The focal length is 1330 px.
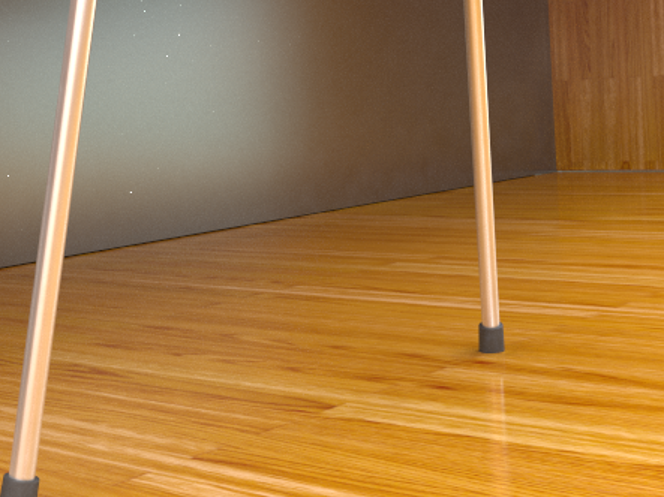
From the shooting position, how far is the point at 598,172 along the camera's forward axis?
7.94ft

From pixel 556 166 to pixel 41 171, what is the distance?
1.21 m

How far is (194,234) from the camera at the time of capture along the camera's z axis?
5.81 feet

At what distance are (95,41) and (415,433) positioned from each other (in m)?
1.01

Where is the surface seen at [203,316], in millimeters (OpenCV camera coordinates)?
(-109, 57, 1128)

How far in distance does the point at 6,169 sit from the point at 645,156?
1.27 meters

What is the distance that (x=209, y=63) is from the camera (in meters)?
1.77

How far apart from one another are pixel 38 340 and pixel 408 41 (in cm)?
158

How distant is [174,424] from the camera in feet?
2.53

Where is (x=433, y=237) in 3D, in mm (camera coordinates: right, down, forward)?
(121, -14, 1593)

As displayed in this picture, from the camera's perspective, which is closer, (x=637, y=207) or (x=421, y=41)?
(x=637, y=207)

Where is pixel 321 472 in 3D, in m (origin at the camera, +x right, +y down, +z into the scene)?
(-0.01, 0.11, 0.66)

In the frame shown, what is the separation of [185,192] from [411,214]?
0.33 meters

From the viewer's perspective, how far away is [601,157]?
2435mm

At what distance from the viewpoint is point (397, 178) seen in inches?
83.0

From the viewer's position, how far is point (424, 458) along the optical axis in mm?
678

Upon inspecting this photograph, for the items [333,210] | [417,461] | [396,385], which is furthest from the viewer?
[333,210]

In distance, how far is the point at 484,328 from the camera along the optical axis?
0.92 metres

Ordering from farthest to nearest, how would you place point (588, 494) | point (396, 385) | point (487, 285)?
1. point (487, 285)
2. point (396, 385)
3. point (588, 494)

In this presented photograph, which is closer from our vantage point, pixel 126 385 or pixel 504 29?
pixel 126 385

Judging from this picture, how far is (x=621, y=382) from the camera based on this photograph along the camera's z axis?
82cm

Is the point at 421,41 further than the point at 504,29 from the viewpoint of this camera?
No

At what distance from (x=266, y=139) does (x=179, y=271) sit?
1.59 feet
